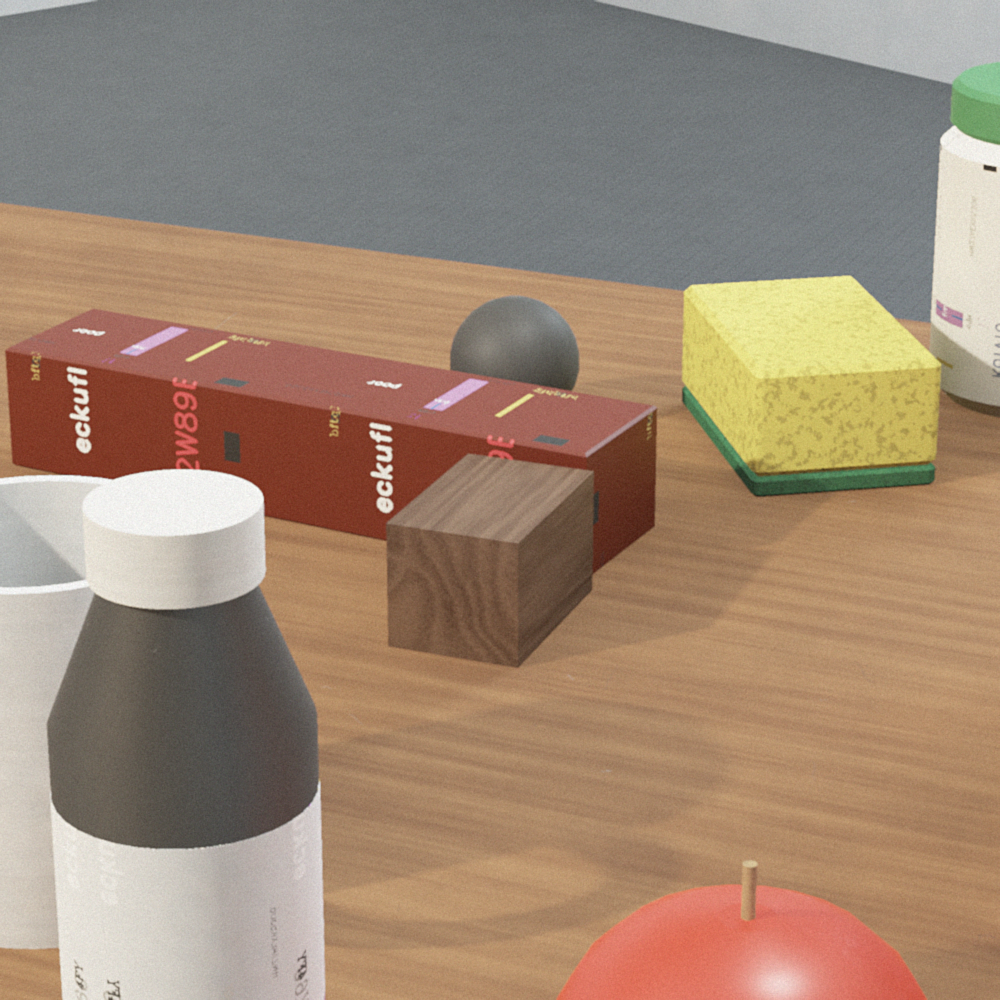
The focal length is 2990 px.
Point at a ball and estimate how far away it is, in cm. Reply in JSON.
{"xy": [517, 344], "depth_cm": 89.3}
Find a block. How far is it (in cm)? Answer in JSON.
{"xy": [490, 559], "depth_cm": 74.3}
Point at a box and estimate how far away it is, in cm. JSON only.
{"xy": [309, 422], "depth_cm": 82.8}
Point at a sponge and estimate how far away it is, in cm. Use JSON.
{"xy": [809, 386], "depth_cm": 85.0}
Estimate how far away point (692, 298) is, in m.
0.914
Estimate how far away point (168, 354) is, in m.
0.865
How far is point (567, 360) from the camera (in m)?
0.900
